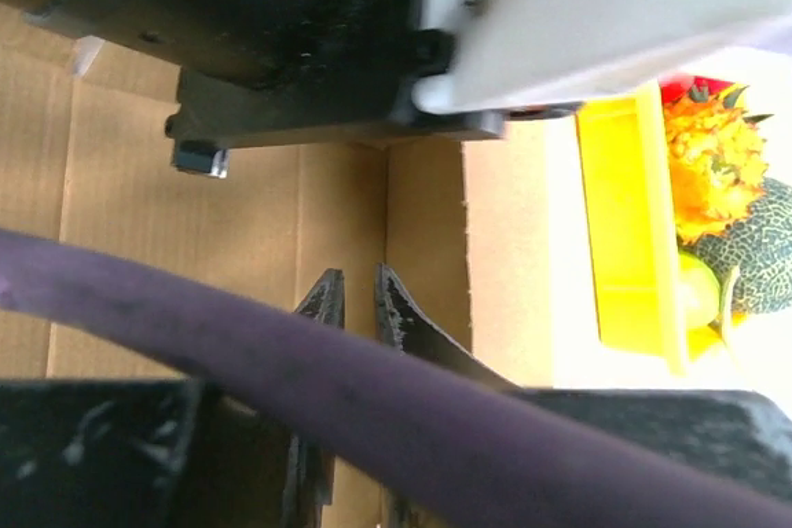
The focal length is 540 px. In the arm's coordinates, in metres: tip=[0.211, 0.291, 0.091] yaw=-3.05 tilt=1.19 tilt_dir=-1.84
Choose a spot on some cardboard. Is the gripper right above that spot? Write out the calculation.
Cardboard: pixel (47, 153)
Going straight down, the gripper lands at: (223, 285)
Error right in the image: about -0.065 m
Error up in the image: about 0.040 m
Image right, in the arm's axes = (cos(yaw), sin(yaw)) = (cos(-3.05), sin(-3.05)) = (-0.996, -0.091)
Image up, in the arm's axes = (-sin(yaw), cos(yaw)) = (0.091, -0.996)
Move = error right * image right + error up * image up = -0.065 * (-0.996, -0.091) + 0.040 * (0.091, -0.996) = (0.068, -0.034) m
Target = tip + move = (0.211, 0.291) + (0.068, -0.034) = (0.279, 0.257) m
Distance to move = sqrt(0.068^2 + (-0.034)^2) = 0.076 m
Lined up (within 0.02 m)? 0.076 >= 0.02, so no
